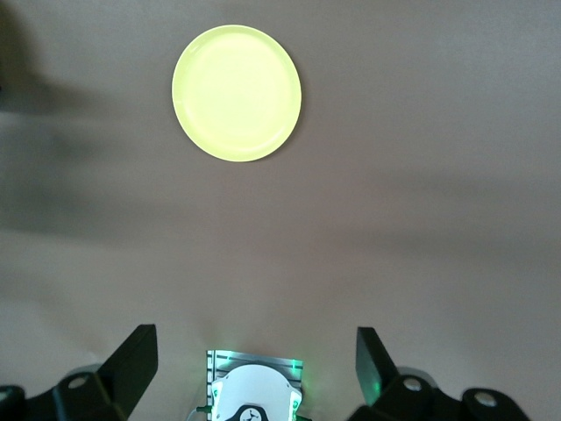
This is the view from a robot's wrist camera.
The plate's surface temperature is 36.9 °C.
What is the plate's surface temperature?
The plate's surface temperature is 36.9 °C.
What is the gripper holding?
Nothing
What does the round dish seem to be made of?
Plastic
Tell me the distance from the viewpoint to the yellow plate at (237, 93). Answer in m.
0.490
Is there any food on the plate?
No, it's empty
